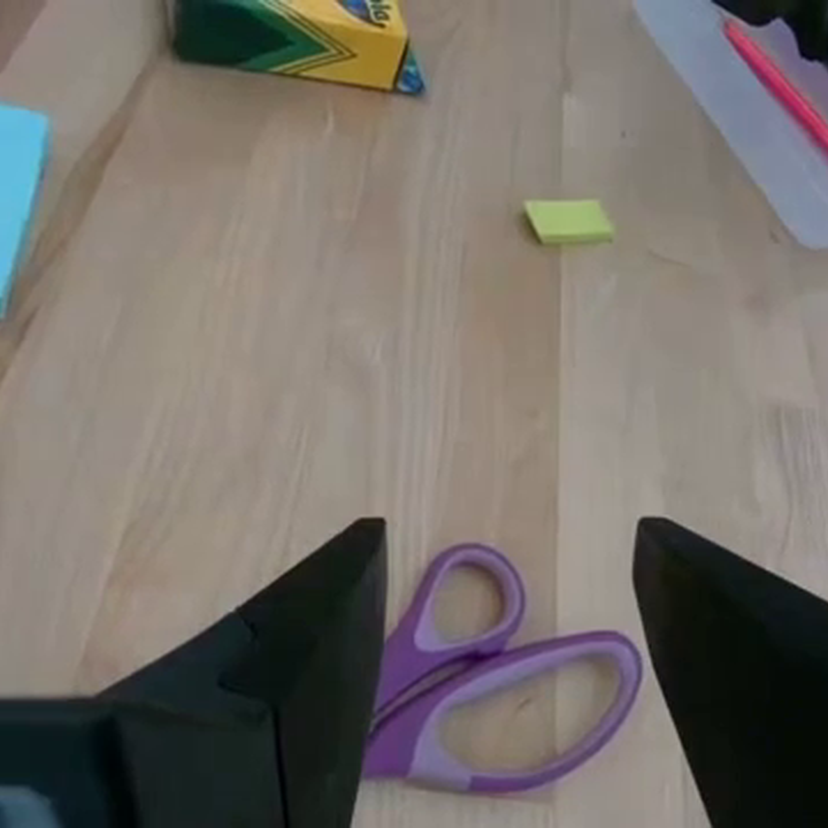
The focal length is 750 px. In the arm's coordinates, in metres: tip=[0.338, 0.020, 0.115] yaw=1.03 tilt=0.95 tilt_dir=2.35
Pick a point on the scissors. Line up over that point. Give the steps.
Scissors: pixel (405, 755)
Going straight down, the gripper lands at: (323, 704)
Error right in the image ≈ 0.024 m
Error up in the image ≈ -0.013 m
Image right, in the arm's axes = (cos(yaw), sin(yaw)) = (cos(1.03), sin(1.03)) = (0.515, 0.857)
Image up, in the arm's axes = (-sin(yaw), cos(yaw)) = (-0.857, 0.515)
Move = error right * image right + error up * image up = 0.024 * (0.515, 0.857) + (-0.013) * (-0.857, 0.515) = (0.024, 0.014) m
Target = tip + move = (0.338, 0.020) + (0.024, 0.014) = (0.362, 0.034) m
Distance to move = sqrt(0.024^2 + 0.014^2) = 0.028 m
Lined up already (within 0.02 m)? 0.028 >= 0.02, so no
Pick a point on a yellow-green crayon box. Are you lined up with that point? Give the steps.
Yellow-green crayon box: pixel (304, 37)
Going straight down, the gripper lands at: (323, 704)
Error right in the image ≈ -0.038 m
Error up in the image ≈ 0.261 m
Image right, in the arm's axes = (cos(yaw), sin(yaw)) = (cos(1.03), sin(1.03)) = (0.515, 0.857)
Image up, in the arm's axes = (-sin(yaw), cos(yaw)) = (-0.857, 0.515)
Move = error right * image right + error up * image up = -0.038 * (0.515, 0.857) + 0.261 * (-0.857, 0.515) = (-0.243, 0.102) m
Target = tip + move = (0.338, 0.020) + (-0.243, 0.102) = (0.095, 0.122) m
Distance to move = sqrt((-0.243)^2 + 0.102^2) = 0.264 m
Lined up (within 0.02 m)? 0.264 >= 0.02, so no
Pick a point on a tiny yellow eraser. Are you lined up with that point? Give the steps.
Tiny yellow eraser: pixel (569, 221)
Going straight down, the gripper lands at: (323, 704)
Error right in the image ≈ 0.095 m
Error up in the image ≈ 0.219 m
Image right, in the arm's axes = (cos(yaw), sin(yaw)) = (cos(1.03), sin(1.03)) = (0.515, 0.857)
Image up, in the arm's axes = (-sin(yaw), cos(yaw)) = (-0.857, 0.515)
Move = error right * image right + error up * image up = 0.095 * (0.515, 0.857) + 0.219 * (-0.857, 0.515) = (-0.139, 0.194) m
Target = tip + move = (0.338, 0.020) + (-0.139, 0.194) = (0.199, 0.214) m
Distance to move = sqrt((-0.139)^2 + 0.194^2) = 0.239 m
Lined up (within 0.02 m)? 0.239 >= 0.02, so no
